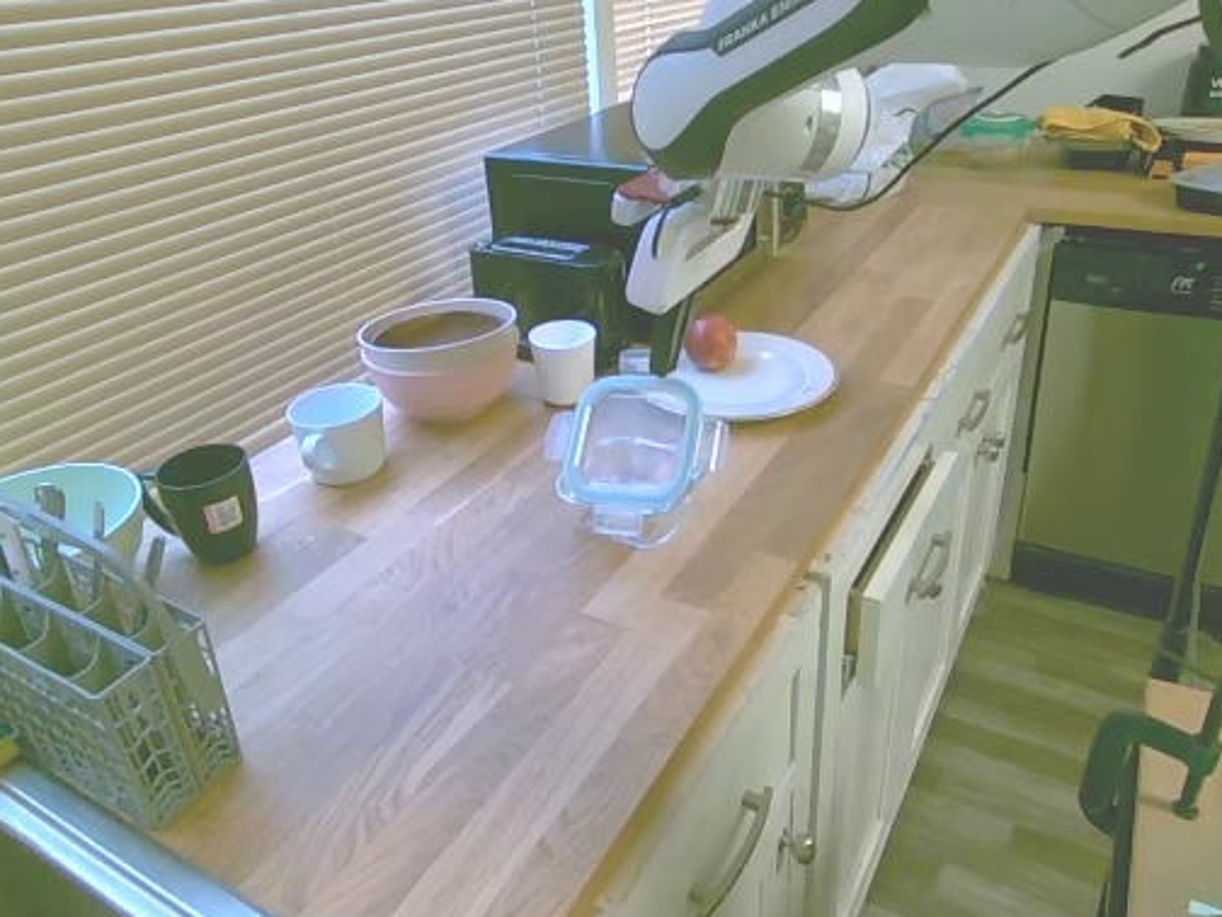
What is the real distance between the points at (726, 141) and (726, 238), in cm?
23.4
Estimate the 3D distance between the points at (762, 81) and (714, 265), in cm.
29.7
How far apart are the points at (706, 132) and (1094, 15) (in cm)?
23.3
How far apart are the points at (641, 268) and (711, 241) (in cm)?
9.9
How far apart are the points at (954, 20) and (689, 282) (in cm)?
35.1
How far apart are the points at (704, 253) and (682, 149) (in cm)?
19.1
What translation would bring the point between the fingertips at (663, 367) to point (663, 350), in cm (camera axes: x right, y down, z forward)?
-0.1, -1.5, -2.0
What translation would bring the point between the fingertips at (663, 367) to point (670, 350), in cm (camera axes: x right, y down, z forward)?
0.5, -1.5, -2.5
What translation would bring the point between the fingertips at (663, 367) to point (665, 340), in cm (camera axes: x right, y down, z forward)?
0.1, -2.4, -2.8
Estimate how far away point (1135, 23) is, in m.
0.49
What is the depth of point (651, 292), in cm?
77.6
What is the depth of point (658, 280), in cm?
77.0
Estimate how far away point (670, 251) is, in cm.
76.0
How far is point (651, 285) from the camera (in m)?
0.77
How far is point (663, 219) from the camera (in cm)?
74.8
